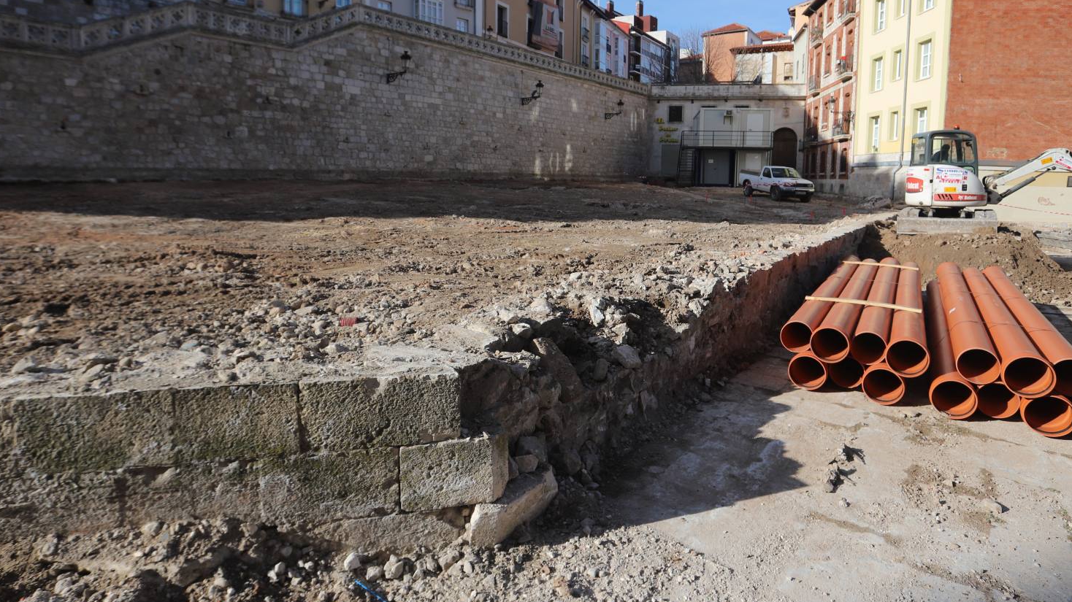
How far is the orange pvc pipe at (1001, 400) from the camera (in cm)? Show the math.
Opposite edges: (978, 400), (1020, 400)
True size ≈ 34.3 cm
Size in the image = 1020 - 978 = 42 px
Focal length ≈ 630 px
Depth = focal length * true size / size in the image = 630 * 34.3 / 42 = 514.5 cm
